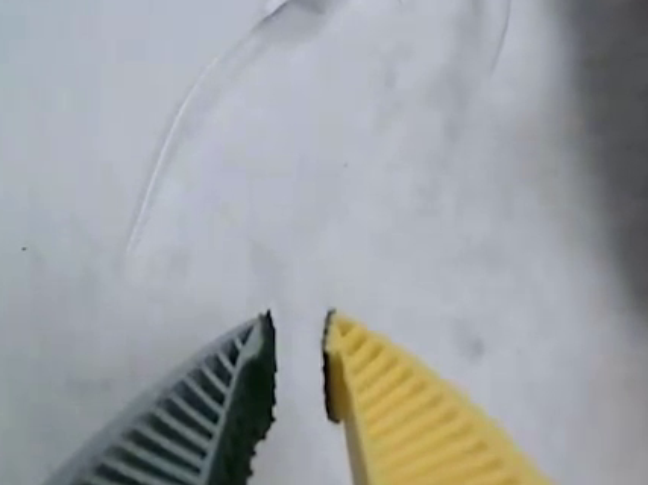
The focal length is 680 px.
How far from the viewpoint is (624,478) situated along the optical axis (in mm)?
158

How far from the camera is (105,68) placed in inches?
9.55

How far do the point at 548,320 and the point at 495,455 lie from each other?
86mm

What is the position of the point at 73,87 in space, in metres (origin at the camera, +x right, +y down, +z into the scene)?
(-0.089, -0.056, 0.242)

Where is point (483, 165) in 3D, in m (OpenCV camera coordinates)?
(0.046, -0.022, 0.196)

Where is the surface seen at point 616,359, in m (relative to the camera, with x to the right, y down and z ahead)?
(0.071, 0.028, 0.168)

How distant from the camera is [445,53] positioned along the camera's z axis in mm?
215

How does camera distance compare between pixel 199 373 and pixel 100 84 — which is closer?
pixel 199 373

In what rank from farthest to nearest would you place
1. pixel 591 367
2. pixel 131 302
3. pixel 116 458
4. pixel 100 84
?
pixel 100 84, pixel 131 302, pixel 591 367, pixel 116 458

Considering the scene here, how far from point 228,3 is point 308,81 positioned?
0.162ft

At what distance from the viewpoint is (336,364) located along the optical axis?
0.123 m

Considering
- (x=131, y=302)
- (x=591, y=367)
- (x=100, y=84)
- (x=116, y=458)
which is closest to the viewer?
(x=116, y=458)

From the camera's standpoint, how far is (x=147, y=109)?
0.758ft

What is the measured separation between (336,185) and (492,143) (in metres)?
0.047

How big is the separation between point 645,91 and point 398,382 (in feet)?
0.431

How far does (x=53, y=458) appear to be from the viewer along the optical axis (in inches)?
7.42

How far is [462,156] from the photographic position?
0.199 meters

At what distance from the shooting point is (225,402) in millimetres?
107

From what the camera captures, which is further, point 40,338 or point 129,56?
point 129,56

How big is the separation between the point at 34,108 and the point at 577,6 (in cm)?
18.6

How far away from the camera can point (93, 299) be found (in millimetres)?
206

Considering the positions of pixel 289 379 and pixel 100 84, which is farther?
pixel 100 84

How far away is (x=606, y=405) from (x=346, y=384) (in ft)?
0.266
